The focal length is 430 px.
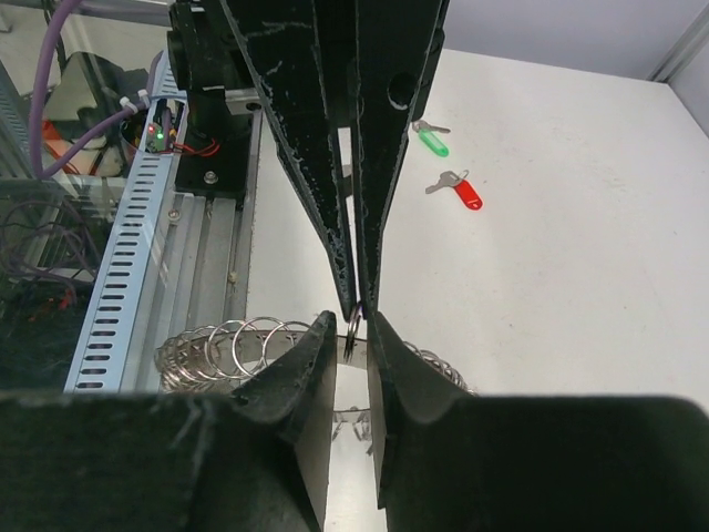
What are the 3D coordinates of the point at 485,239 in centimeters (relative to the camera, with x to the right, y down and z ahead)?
(14.3, -3.2, 47.6)

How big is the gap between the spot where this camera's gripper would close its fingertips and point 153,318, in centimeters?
27.1

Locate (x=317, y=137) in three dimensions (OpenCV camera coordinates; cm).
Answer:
(-1.1, -3.6, 11.8)

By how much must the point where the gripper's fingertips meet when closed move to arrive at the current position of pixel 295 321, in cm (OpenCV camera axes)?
(-4.8, 2.6, 20.4)

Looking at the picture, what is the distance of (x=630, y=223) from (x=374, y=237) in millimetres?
530

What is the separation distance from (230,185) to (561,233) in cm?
37.7

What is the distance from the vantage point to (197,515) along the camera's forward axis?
0.030m

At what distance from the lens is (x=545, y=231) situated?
0.502 m

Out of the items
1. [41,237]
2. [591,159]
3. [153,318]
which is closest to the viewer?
[153,318]

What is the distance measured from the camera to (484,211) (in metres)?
0.501

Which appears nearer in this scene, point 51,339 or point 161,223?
point 51,339

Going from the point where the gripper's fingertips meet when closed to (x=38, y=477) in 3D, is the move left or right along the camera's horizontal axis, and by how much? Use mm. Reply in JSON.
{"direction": "left", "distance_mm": 21}

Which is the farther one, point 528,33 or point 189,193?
point 528,33

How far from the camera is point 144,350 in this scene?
1.129 ft

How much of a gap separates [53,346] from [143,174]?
19.2 centimetres

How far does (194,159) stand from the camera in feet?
1.488

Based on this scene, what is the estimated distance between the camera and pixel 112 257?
1.259ft

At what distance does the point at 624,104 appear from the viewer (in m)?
0.697

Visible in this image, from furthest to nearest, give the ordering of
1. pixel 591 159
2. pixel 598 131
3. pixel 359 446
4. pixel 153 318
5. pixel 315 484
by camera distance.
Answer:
1. pixel 598 131
2. pixel 591 159
3. pixel 153 318
4. pixel 359 446
5. pixel 315 484

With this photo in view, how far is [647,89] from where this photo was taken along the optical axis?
740 millimetres

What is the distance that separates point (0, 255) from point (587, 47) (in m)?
1.183

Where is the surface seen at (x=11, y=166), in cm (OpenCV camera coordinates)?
(-73.3, -21.7, 90.7)

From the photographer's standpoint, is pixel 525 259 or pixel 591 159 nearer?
pixel 525 259

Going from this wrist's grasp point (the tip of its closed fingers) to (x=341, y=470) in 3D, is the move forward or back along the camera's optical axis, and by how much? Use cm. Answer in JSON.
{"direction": "forward", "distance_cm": 17.3}

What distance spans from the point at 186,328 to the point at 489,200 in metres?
0.361

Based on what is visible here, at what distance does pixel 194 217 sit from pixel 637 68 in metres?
0.848

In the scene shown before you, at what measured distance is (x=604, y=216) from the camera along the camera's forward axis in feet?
1.760
